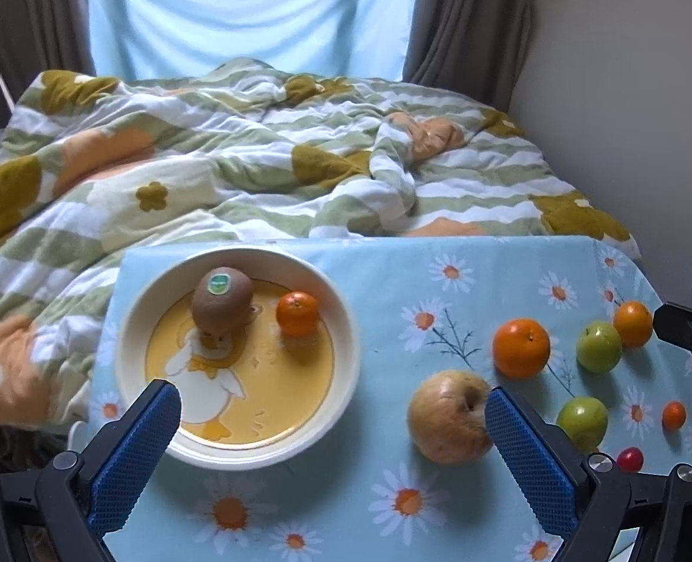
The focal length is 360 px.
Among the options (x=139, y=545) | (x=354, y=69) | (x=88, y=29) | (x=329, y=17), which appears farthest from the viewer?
(x=354, y=69)

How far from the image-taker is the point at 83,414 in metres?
0.416

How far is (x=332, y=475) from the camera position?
0.245 metres

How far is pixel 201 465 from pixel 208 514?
50mm

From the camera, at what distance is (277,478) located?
9.39 inches

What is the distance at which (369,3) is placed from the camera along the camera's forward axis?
114.1cm

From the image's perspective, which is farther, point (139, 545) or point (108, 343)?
point (108, 343)

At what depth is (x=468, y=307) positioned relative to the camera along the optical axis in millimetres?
361

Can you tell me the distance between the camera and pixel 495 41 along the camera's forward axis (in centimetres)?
114.6

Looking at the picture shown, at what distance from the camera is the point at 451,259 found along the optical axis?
401mm

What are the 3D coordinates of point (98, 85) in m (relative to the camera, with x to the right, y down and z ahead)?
(-0.644, -0.517, 0.686)

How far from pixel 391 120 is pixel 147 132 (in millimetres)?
603

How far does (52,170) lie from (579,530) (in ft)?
2.944

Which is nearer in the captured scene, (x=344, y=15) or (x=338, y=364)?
(x=338, y=364)

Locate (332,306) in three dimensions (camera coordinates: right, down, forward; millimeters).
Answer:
(-11, 21, 309)

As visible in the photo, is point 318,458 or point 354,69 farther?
point 354,69

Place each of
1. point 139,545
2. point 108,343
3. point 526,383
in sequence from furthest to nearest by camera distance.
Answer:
point 526,383, point 108,343, point 139,545

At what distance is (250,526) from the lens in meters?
0.212

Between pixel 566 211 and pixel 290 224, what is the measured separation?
1.901 ft

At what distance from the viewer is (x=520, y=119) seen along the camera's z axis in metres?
1.230

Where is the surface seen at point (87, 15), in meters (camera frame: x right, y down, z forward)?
(-0.919, -0.963, 0.780)

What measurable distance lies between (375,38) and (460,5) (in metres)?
0.399

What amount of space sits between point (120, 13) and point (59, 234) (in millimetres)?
1086
